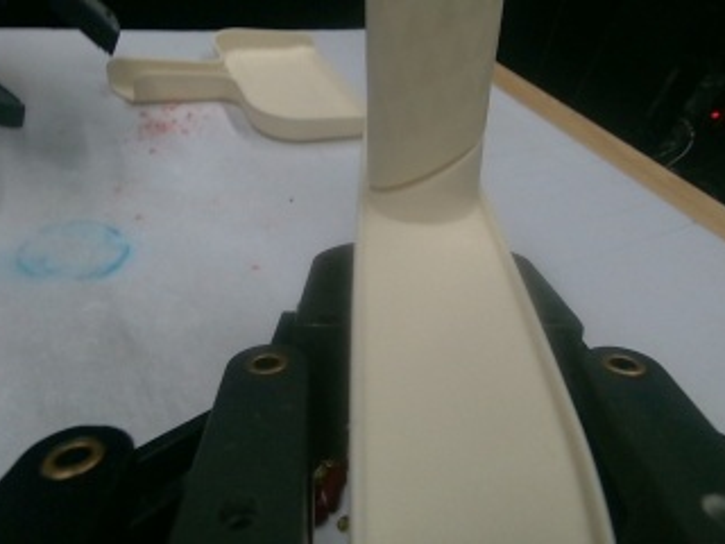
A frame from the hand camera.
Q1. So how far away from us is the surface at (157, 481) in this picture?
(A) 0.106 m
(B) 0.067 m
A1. (B) 0.067 m

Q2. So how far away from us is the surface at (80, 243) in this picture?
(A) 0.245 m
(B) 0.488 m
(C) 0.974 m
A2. (A) 0.245 m

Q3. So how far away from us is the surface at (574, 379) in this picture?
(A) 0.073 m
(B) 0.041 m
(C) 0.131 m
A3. (A) 0.073 m

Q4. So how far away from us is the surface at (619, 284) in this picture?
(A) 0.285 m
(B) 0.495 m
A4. (A) 0.285 m

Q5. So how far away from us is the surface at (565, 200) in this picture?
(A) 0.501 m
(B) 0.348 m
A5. (B) 0.348 m

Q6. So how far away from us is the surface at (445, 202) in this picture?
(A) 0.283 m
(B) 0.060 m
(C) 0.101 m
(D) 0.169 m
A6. (C) 0.101 m

